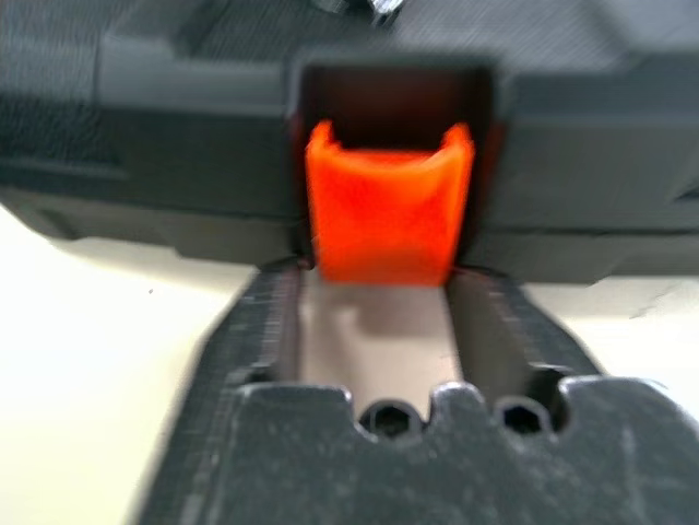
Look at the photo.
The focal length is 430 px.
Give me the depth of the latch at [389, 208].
0.075 meters

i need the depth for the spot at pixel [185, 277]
0.126 meters

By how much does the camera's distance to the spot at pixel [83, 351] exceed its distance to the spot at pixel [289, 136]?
0.040 meters

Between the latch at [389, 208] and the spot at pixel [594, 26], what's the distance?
0.049 meters

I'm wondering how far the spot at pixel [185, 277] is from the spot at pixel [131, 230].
0.022 meters

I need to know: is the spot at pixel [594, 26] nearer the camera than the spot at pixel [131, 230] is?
yes

